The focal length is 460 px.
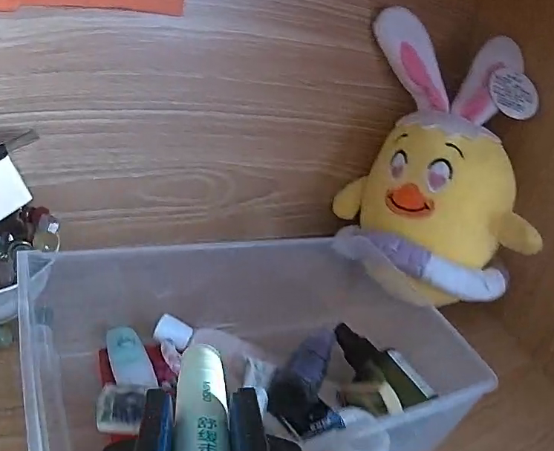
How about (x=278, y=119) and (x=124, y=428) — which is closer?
(x=124, y=428)

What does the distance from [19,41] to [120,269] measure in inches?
7.00

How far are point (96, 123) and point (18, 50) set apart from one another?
84mm

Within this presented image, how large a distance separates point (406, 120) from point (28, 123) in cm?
32.1

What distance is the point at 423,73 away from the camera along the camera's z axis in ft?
1.305

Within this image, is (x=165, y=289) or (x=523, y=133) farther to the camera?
(x=523, y=133)

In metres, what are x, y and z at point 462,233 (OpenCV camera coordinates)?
(0.155, 0.003, 0.359)

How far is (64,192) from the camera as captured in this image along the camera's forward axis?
33.3 centimetres

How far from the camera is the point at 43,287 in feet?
0.806

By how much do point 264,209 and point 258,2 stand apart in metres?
0.197

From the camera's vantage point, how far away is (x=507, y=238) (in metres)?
0.358

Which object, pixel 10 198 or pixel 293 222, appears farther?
pixel 293 222

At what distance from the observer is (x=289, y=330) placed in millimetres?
346

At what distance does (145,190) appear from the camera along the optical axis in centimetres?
37.1

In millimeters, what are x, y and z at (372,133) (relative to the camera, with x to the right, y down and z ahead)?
(100, -96, 460)

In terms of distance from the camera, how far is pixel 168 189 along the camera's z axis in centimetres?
38.1

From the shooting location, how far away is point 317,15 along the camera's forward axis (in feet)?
1.197

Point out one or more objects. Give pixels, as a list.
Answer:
- clear plastic storage bin (41,388)
